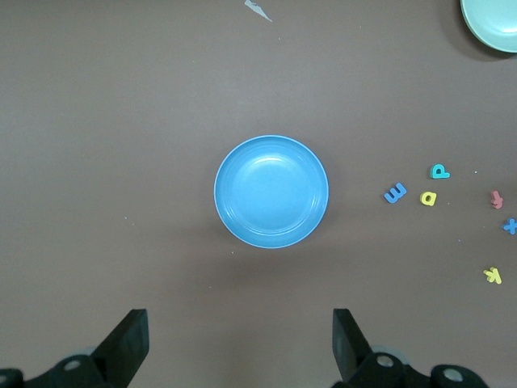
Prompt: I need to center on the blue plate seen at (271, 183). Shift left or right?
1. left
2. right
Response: 2

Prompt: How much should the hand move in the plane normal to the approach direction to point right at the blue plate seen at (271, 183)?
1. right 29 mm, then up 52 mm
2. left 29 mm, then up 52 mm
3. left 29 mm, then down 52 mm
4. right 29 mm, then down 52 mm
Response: 1

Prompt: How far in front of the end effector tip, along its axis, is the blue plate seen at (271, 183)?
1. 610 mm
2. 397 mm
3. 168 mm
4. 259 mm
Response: 2

